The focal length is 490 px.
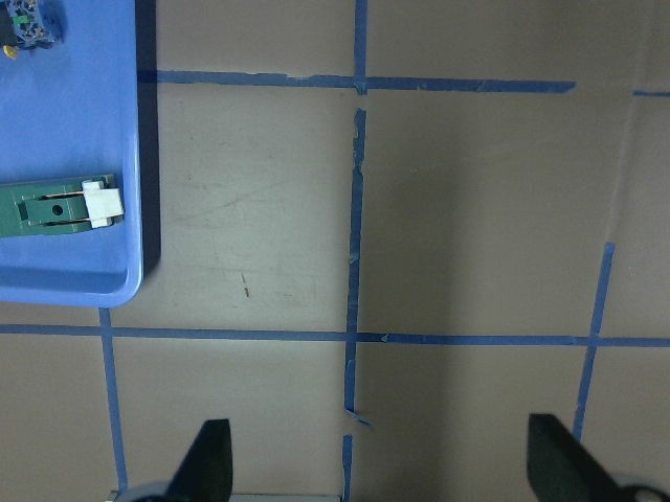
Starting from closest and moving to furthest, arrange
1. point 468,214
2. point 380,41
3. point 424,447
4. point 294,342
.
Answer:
1. point 380,41
2. point 468,214
3. point 294,342
4. point 424,447

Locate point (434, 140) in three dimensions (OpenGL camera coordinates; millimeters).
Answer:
(86, 99, -429)

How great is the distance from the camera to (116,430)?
50.6cm

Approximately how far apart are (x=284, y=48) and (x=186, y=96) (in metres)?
0.093

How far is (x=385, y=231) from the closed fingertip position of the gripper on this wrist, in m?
0.303

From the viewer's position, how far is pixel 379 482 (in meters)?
0.525

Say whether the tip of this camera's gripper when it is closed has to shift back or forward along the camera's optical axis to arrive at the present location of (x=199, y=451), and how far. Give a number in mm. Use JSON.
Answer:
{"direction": "back", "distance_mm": 35}

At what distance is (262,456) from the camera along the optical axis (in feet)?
1.689

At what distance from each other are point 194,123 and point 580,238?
36.7cm

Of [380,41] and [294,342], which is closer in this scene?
[380,41]

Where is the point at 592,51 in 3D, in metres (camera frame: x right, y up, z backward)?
(0.215, 0.171, -0.410)

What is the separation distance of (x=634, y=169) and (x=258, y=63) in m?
0.348

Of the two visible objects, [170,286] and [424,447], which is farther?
[424,447]

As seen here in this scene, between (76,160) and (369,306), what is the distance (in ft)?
0.974

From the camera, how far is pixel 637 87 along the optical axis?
1.373 ft

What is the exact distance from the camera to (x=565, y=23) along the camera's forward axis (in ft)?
1.328

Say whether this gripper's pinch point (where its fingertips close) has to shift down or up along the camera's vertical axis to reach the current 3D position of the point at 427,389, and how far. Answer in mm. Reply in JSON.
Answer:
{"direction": "down", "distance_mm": 82}

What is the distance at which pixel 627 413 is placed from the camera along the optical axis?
504 mm

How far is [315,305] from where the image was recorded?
470 millimetres

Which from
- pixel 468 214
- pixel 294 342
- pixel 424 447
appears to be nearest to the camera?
pixel 468 214

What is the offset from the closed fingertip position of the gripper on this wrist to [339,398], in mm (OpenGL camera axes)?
(-11, -92, -337)

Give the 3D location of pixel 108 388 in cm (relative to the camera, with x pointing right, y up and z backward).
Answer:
(-23.3, -13.8, -49.3)

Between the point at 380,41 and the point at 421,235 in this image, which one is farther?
the point at 421,235

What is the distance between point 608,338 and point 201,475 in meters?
0.474

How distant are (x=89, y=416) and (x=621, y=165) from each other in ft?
1.878

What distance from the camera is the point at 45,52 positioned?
40.8 cm

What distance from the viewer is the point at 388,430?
0.507 metres
